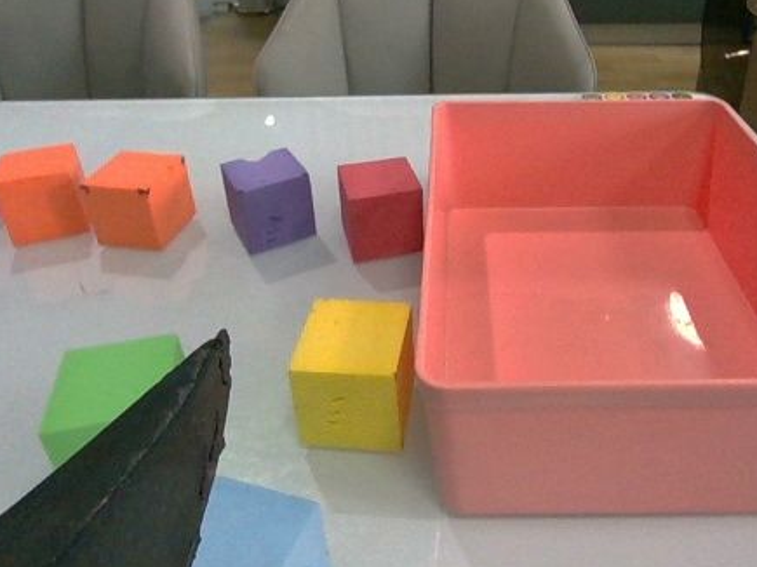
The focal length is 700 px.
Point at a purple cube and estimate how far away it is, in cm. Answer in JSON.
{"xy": [270, 188], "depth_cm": 56.0}
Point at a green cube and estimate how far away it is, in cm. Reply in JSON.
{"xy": [101, 380], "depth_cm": 36.7}
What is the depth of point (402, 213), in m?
0.557
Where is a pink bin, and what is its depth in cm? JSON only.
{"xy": [634, 272], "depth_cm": 55.2}
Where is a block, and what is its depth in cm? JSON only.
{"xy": [352, 359], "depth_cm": 38.5}
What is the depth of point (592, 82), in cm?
95.4
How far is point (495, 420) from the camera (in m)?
0.322
